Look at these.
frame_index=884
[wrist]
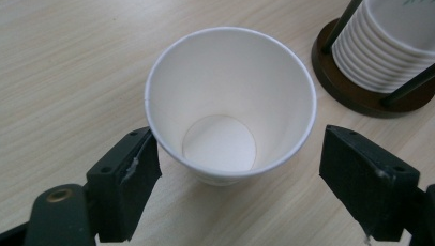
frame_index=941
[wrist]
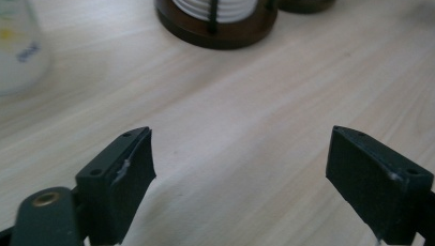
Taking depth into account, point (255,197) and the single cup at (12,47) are 155 mm apart.
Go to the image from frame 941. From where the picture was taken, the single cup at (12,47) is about 125 mm away.
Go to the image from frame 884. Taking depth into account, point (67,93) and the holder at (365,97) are 237 mm apart.
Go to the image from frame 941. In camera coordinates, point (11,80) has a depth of 139 mm.
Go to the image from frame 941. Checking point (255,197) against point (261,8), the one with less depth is point (255,197).
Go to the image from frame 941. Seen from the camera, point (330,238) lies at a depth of 122 mm.
